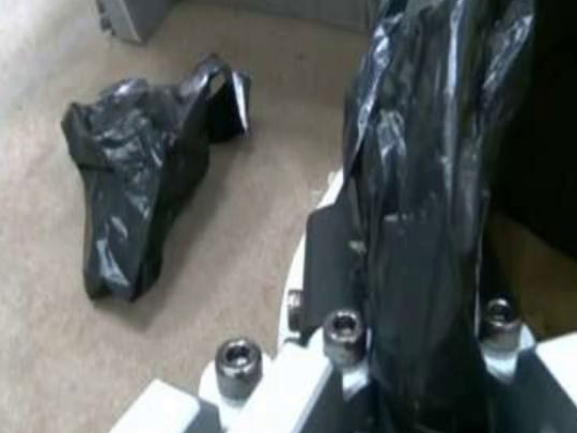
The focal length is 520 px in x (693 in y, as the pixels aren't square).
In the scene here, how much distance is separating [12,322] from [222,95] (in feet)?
0.972

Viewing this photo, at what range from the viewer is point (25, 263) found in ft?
2.025

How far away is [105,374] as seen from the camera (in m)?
0.518

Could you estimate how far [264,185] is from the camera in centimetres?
63.1

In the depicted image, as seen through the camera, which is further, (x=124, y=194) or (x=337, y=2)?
(x=337, y=2)

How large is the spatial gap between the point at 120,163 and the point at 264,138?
0.197m

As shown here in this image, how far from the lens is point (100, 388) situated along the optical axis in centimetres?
50.9

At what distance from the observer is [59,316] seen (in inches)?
22.33

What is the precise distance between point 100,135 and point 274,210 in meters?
0.199

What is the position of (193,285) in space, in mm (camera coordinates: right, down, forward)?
(-101, 56, 562)

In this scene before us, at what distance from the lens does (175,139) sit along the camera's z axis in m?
0.548

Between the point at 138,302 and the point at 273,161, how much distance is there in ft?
0.667

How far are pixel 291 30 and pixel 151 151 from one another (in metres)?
0.348

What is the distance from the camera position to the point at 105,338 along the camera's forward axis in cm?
54.3

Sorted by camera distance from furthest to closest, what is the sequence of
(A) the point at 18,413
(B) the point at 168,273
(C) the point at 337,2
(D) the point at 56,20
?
(D) the point at 56,20 → (C) the point at 337,2 → (B) the point at 168,273 → (A) the point at 18,413

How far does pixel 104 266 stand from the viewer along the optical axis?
53.1cm

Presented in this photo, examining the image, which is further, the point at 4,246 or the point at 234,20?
the point at 234,20

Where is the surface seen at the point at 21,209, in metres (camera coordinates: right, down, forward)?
(-0.335, -0.007, 0.669)

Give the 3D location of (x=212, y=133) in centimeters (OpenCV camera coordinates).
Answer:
(-9.5, -7.7, 65.2)

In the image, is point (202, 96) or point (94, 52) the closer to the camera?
point (202, 96)

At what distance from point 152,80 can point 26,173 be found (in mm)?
200

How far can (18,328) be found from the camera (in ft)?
1.864

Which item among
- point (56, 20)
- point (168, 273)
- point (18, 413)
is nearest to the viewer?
point (18, 413)
